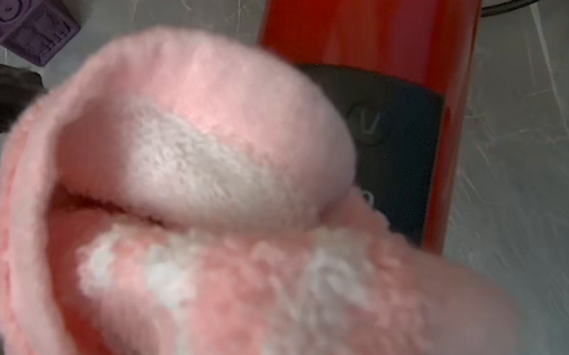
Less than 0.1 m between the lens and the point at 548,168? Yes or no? no
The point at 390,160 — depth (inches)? Approximately 5.0 in.
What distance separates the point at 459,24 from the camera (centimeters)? Roughly 14.7 cm.
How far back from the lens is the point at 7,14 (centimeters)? That's 34.6 cm.
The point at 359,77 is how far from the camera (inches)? Roughly 5.2 in from the viewpoint.
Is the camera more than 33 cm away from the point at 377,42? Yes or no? no
